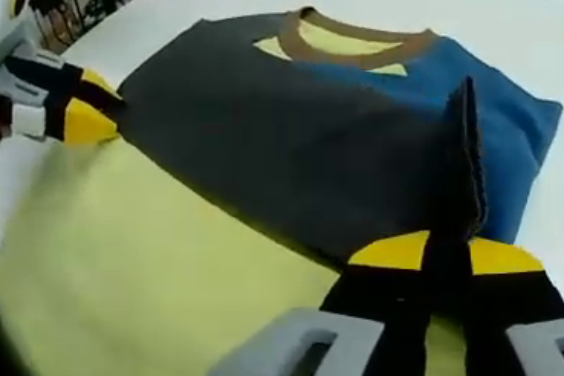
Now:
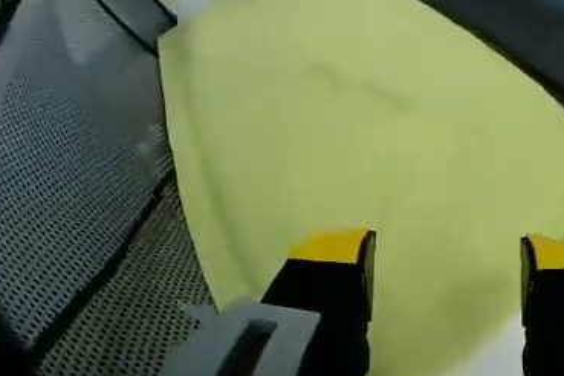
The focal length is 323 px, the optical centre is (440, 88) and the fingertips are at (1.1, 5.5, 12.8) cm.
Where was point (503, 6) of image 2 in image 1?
[268, 133]
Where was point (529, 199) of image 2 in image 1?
out of view
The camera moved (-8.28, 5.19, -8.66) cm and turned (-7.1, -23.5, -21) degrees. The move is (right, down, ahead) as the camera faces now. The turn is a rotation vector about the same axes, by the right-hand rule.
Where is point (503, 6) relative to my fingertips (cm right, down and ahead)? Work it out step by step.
Match in image 1: (268, 133)
Lens distortion: too large to triangulate
Estimated depth ~ 27.8 cm
Right of the camera ~ 5.6 cm
Down from the camera ~ -7.3 cm
From the fingertips = (right, down, depth) - fingertips = (5.6, -7.3, 27.8) - (1.1, 5.5, 12.8) = (4.5, -12.8, 15.0) cm
Between the fingers? no
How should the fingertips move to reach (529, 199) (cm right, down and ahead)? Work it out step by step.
Match in image 1: out of view, so can't triangulate
Estimated depth ~ 16.3 cm
Right of the camera ~ 4.8 cm
Down from the camera ~ 6.0 cm
From the fingertips = (right, down, depth) - fingertips = (4.8, 6.0, 16.3) - (1.1, 5.5, 12.8) = (3.7, 0.5, 3.5) cm
Between the fingers? no
